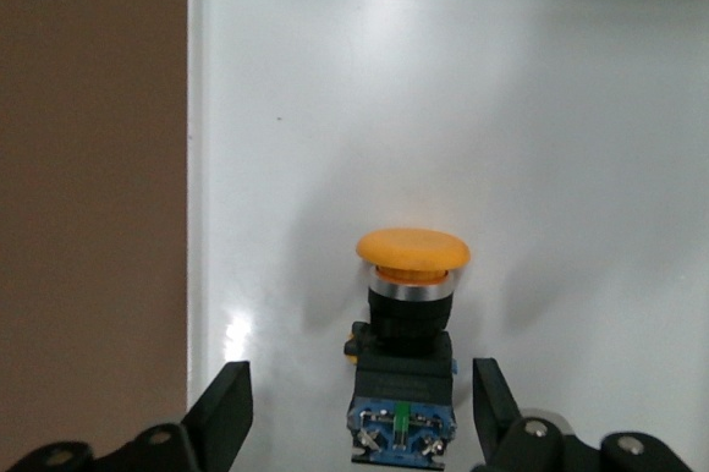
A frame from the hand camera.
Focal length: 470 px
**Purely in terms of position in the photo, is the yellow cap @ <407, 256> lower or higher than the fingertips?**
higher

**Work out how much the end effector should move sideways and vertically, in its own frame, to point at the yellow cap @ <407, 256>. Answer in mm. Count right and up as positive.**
[+16, +40]

